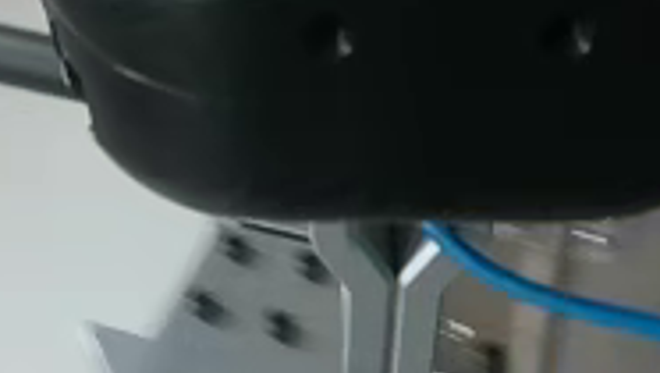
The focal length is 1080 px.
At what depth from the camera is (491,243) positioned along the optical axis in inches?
15.35

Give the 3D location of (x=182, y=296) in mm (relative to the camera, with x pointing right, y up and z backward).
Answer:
(-53, -39, -384)

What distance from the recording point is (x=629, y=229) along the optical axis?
1.323 feet

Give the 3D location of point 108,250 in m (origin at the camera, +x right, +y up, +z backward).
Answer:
(-0.292, -0.084, -1.413)

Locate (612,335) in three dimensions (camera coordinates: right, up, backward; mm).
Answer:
(95, -51, -365)

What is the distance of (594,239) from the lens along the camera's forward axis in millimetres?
400

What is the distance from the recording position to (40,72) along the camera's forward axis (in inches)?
21.47

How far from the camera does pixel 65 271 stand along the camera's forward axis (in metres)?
1.39

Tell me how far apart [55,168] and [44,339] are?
303mm

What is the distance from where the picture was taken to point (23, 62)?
547mm

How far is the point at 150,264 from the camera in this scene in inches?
54.87

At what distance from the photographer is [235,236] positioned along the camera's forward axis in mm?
405

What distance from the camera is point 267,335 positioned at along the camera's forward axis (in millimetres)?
370
